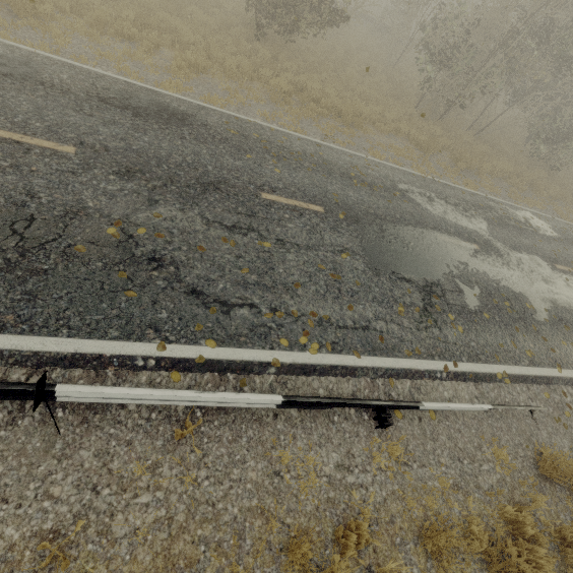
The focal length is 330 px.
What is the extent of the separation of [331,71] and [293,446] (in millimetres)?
17019

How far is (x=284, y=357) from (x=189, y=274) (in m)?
1.93

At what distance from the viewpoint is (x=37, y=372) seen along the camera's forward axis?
12.0ft

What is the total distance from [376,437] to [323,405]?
0.99 metres

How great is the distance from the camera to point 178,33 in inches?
445

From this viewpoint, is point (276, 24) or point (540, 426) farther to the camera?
point (276, 24)

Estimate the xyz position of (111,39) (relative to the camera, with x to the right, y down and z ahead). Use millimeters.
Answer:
(-5180, -7317, 9237)

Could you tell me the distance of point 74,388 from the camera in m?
3.31

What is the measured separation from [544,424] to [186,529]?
6632 mm

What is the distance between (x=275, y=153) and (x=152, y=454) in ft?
23.3

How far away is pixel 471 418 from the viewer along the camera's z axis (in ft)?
19.0

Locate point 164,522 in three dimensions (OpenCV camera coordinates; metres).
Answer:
(-1.25, 2.40, 3.39)

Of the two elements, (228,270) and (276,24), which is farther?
(276,24)

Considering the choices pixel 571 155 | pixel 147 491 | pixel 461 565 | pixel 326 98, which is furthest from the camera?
pixel 571 155

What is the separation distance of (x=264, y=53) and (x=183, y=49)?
327 cm

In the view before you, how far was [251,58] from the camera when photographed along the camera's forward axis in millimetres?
12500

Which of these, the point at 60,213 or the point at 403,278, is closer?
the point at 60,213

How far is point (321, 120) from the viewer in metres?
11.5

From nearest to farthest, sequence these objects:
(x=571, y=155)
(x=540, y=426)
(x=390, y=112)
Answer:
1. (x=540, y=426)
2. (x=390, y=112)
3. (x=571, y=155)

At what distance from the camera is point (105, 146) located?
594cm

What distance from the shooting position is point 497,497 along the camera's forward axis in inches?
199

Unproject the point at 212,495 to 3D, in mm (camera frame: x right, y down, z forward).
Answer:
(-819, 2303, 3680)

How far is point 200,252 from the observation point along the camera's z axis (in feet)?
17.5
